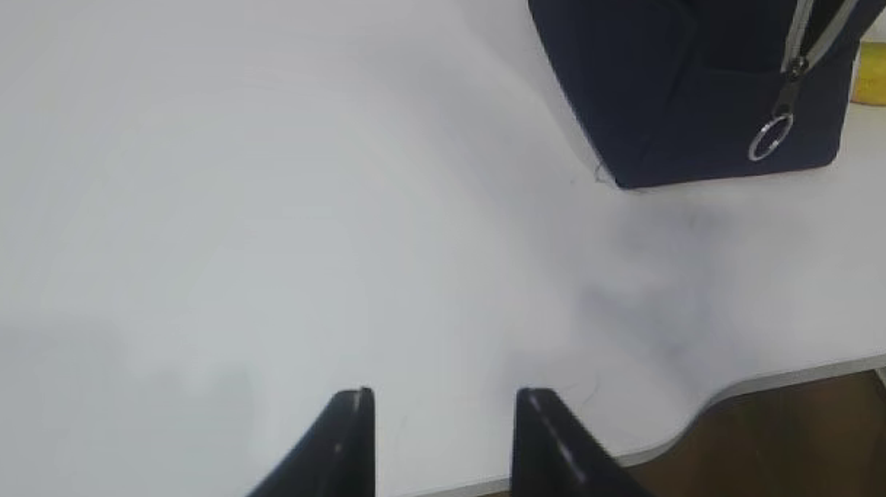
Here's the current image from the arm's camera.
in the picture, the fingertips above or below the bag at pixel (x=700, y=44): below
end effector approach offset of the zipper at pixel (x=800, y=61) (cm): 30.0
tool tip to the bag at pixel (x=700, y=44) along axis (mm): 290
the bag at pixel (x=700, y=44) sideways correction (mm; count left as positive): -135
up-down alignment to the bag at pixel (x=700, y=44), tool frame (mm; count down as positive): -43
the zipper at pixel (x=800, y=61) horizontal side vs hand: right
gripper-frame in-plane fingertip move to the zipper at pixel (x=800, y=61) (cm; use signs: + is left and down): [-19.4, -3.2]
